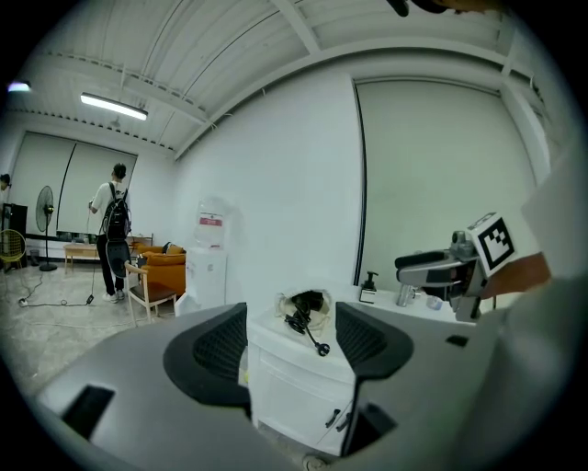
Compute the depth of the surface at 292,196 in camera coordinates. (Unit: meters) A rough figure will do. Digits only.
0.91
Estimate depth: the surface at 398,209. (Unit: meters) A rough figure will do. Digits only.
0.74
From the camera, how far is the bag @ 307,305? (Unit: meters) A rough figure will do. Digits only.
0.43
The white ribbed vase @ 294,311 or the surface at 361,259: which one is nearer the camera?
White ribbed vase not found
